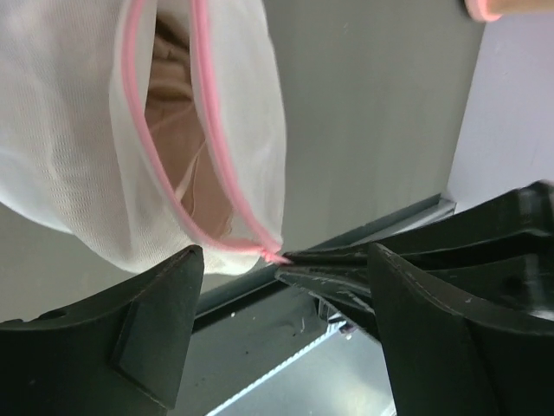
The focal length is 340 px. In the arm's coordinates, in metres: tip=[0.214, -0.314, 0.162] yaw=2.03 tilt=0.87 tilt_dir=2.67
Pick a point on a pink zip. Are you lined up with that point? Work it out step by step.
Pink zip: at (268, 250)
Going straight down, the gripper lands at: (251, 234)
Error right in the image ≈ 0.010 m
Error up in the image ≈ -0.013 m
Image right, in the arm's axes = (cos(yaw), sin(yaw)) = (cos(2.03), sin(2.03)) = (-0.443, 0.896)
Image up, in the arm's axes = (-sin(yaw), cos(yaw)) = (-0.896, -0.443)
Move = error right × image right + error up × image up = 0.010 × (-0.443, 0.896) + (-0.013) × (-0.896, -0.443) = (0.007, 0.015) m
Target = tip + move = (0.214, -0.314) + (0.007, 0.015) = (0.221, -0.299) m
Length of the move = √(0.007² + 0.015²) = 0.017 m
Lined up (within 0.02 m)? 0.017 < 0.02, so yes
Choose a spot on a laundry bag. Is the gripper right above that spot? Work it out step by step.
Laundry bag: at (143, 143)
Going straight down, the gripper lands at: (251, 234)
Error right in the image ≈ -0.033 m
Error up in the image ≈ 0.045 m
Image right, in the arm's axes = (cos(yaw), sin(yaw)) = (cos(2.03), sin(2.03)) = (-0.443, 0.896)
Image up, in the arm's axes = (-sin(yaw), cos(yaw)) = (-0.896, -0.443)
Move = error right × image right + error up × image up = -0.033 × (-0.443, 0.896) + 0.045 × (-0.896, -0.443) = (-0.026, -0.050) m
Target = tip + move = (0.214, -0.314) + (-0.026, -0.050) = (0.188, -0.364) m
Length of the move = √((-0.026)² + (-0.050)²) = 0.056 m
Lined up (within 0.02 m)? 0.056 ≥ 0.02, so no
